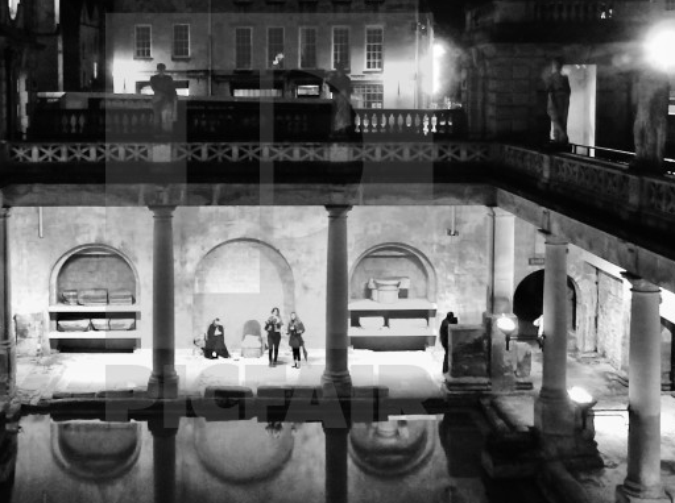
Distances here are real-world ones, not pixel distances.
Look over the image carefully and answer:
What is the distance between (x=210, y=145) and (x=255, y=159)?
1285mm

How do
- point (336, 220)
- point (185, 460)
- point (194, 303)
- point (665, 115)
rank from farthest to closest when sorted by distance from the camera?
point (194, 303), point (336, 220), point (185, 460), point (665, 115)

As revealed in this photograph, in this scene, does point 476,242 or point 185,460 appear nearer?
point 185,460

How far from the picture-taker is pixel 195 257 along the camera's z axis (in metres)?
29.9

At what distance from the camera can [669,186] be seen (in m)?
14.7

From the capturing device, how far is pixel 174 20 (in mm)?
51053

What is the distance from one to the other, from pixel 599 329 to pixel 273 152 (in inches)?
492

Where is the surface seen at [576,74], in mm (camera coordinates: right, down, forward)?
(7045, -5274, 28264)

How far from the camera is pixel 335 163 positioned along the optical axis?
25497mm

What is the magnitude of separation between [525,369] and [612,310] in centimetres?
426

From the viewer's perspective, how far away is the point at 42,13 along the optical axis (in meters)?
45.9

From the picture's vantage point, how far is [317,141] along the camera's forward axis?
2549 centimetres

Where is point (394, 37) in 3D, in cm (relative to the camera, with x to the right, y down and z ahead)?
(315, -1185, 5193)

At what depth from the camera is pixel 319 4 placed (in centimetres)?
5166

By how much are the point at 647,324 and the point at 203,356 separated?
1590 centimetres

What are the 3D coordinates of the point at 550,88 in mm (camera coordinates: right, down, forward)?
(4770, -3688, 21507)

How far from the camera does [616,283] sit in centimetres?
2922

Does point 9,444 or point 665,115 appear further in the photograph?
point 9,444

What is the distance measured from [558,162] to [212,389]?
11.6 m

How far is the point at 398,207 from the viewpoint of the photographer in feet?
98.3

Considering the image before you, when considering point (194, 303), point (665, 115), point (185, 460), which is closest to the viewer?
point (665, 115)

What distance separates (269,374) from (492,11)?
473 inches
